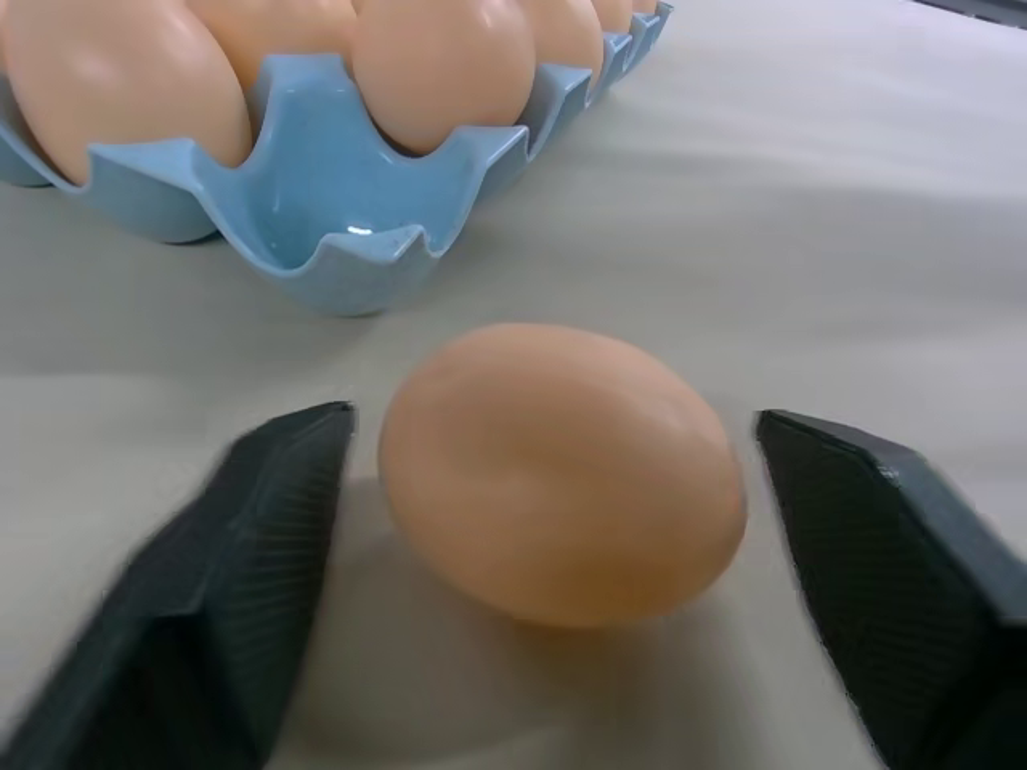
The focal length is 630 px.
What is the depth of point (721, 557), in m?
0.084
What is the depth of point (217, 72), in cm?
13.7
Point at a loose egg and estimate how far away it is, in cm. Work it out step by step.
Pixel: (562, 470)
Endpoints: (396, 393), (731, 560)
Size in pixels = √((731 − 396)² + (560 − 393)²) = 374 px
Physical size ≈ 5.1 cm
Depth = focal length × physical size / size in pixels = 630 × 5.1 / 374 = 8.6 cm
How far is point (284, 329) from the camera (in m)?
0.138
